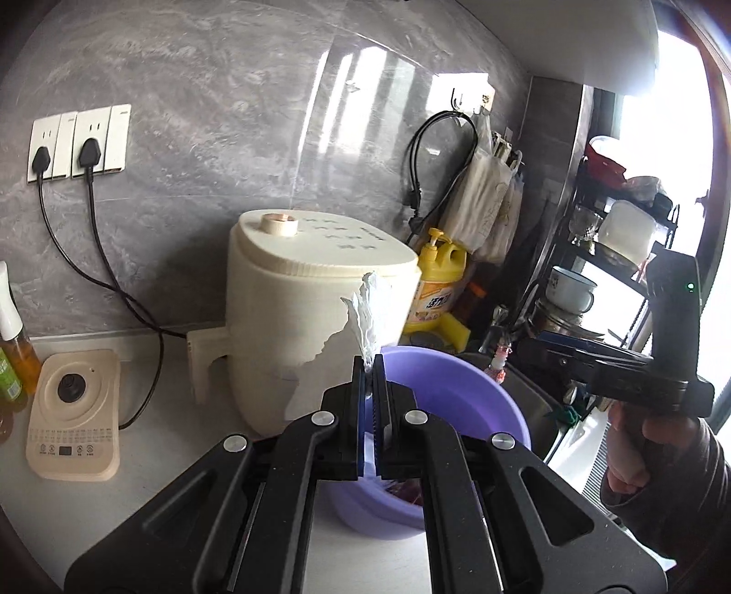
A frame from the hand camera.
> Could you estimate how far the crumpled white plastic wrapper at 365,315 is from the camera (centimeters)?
Roughly 13 cm from the viewpoint.
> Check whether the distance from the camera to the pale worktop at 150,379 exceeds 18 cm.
yes
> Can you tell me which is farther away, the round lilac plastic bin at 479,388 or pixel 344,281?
Looks like the round lilac plastic bin at 479,388.
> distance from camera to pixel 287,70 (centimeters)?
29 cm, roughly.
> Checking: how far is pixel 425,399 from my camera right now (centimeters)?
It's roughly 32 cm from the lens.
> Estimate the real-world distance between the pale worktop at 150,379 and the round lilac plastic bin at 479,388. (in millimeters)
The distance is about 465 mm.
